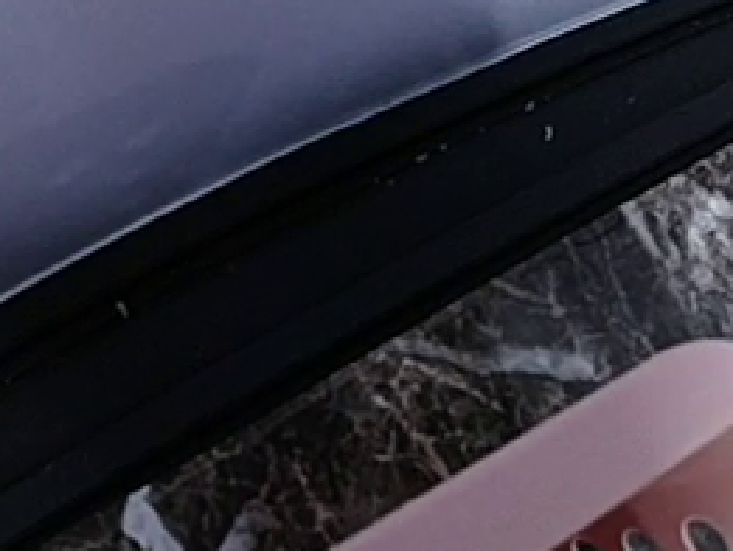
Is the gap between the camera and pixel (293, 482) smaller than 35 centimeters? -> Yes
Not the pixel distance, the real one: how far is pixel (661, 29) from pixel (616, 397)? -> Looks like 21.9 centimeters.
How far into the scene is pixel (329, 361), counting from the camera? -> Estimated at 17.8 centimeters.
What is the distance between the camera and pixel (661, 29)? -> I'd say 28.5 centimeters.
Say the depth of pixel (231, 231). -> Estimated at 22.7 centimeters.
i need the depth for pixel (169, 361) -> I'd say 21.2 centimeters.
